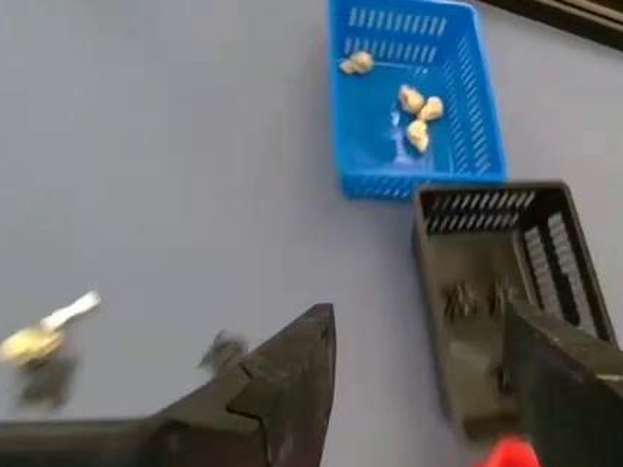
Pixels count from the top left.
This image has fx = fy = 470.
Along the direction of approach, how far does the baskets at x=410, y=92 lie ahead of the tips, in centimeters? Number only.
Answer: 30.3
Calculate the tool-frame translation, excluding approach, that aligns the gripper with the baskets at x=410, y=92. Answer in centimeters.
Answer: right 1.8 / up 4.1
